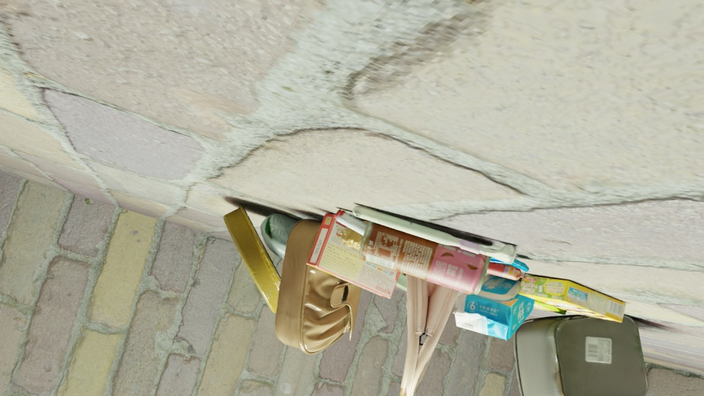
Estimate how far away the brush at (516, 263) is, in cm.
79.1
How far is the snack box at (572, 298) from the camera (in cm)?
89.8
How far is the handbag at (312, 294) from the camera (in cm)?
95.4
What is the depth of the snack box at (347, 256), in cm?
88.6
